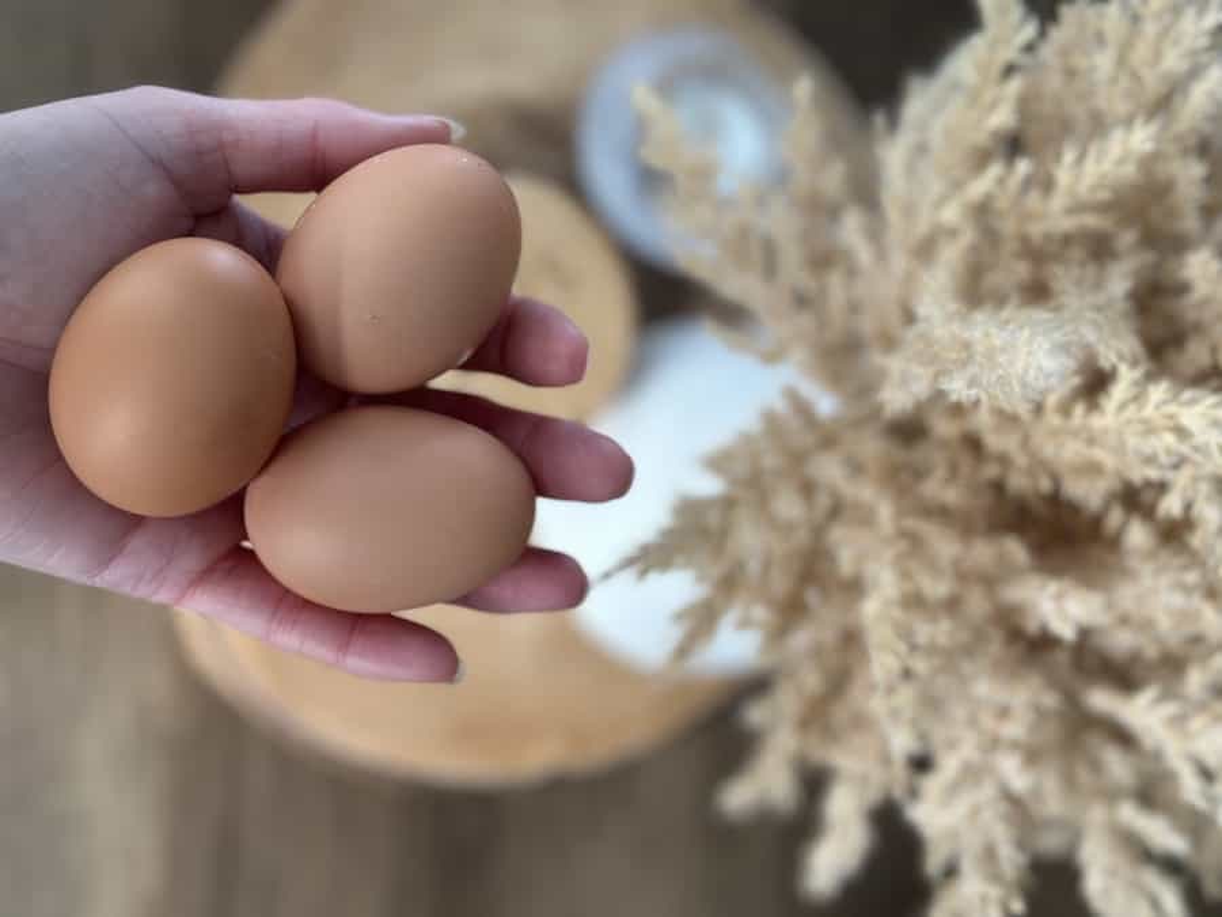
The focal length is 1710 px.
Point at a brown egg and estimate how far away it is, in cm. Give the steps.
Position in the image: (390, 510)
Edge pixels: (246, 518), (534, 501)
Size in pixels = sqrt((534 - 246)**2 + (518 - 501)**2) = 289 px
Actual size ~ 5.7 cm
Depth = focal length * actual size / size in pixels = 1710 * 5.7 / 289 = 33.7 cm
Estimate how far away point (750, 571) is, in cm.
37.7
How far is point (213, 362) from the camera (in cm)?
32.4
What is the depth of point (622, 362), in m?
0.471
